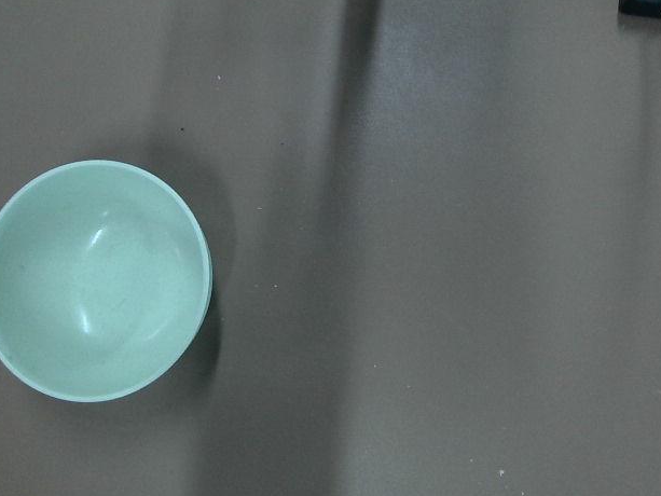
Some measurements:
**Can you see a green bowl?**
yes

